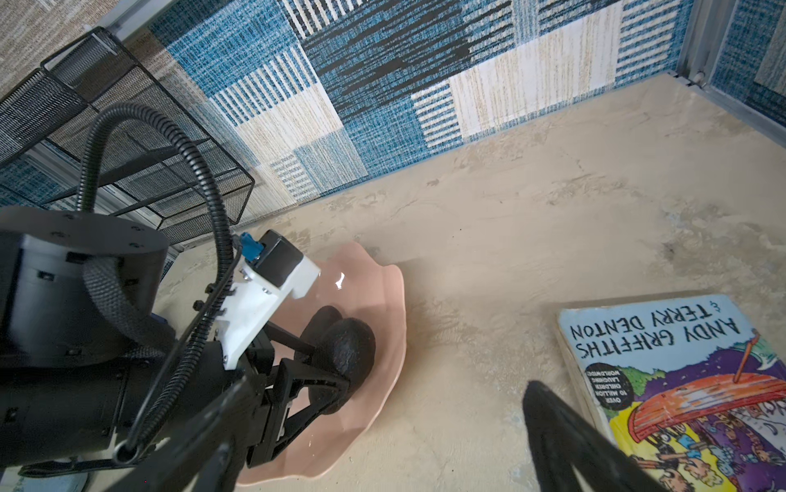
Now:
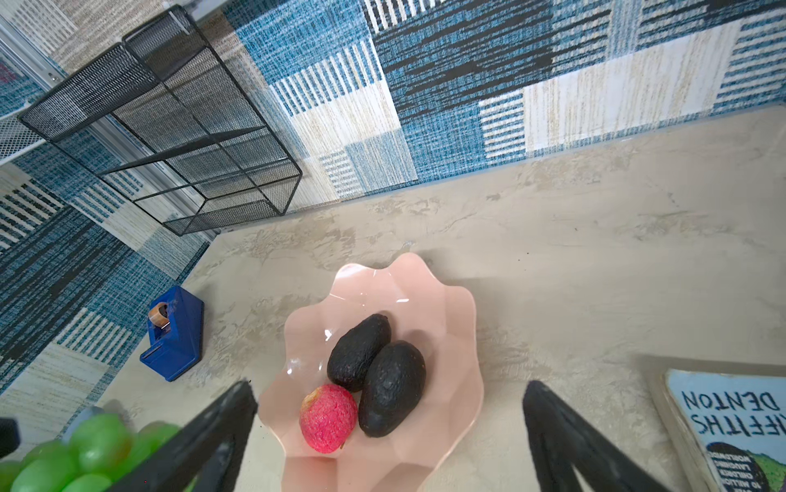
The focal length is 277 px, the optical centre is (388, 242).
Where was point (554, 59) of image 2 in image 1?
[471, 49]
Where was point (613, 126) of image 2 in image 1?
[534, 105]
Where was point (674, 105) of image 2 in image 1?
[582, 82]
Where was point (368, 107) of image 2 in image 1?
[308, 110]
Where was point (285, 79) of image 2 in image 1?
[224, 90]
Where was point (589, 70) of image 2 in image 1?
[503, 57]
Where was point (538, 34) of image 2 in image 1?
[452, 27]
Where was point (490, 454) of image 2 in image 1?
[425, 411]
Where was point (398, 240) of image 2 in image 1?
[349, 233]
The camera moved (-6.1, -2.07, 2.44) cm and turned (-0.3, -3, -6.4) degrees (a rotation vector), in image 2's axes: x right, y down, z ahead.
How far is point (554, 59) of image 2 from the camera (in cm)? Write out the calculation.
Match in image 1: (471, 49)
Lens distortion: small, but non-square pixels can throw off triangulation
Depth ≈ 41.8 cm
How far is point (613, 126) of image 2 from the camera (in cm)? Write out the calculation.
Match in image 1: (534, 105)
Lens distortion: small, but non-square pixels can throw off triangulation
Depth ≈ 46.4 cm
